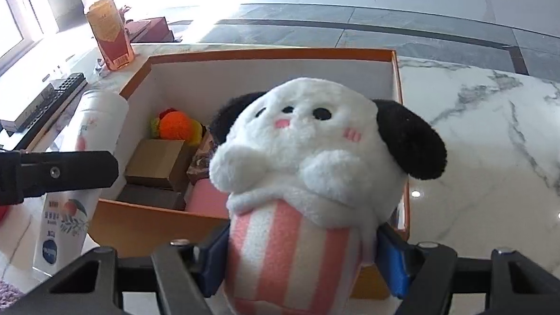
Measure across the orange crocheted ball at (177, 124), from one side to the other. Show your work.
Actual size ≈ 3.4 cm
Edge pixels: (176, 140), (179, 111)
Size in pixels = √((179 - 176)² + (140 - 111)²) = 29 px
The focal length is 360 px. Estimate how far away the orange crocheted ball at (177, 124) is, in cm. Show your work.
Distance = focal length × actual size / size in pixels = 360 × 3.4 / 29 = 42.2 cm
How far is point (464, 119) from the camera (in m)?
0.433
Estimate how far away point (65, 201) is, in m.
0.142
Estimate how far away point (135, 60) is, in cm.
64.8
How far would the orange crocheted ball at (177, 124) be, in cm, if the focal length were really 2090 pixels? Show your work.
Distance = focal length × actual size / size in pixels = 2090 × 3.4 / 29 = 245.0 cm
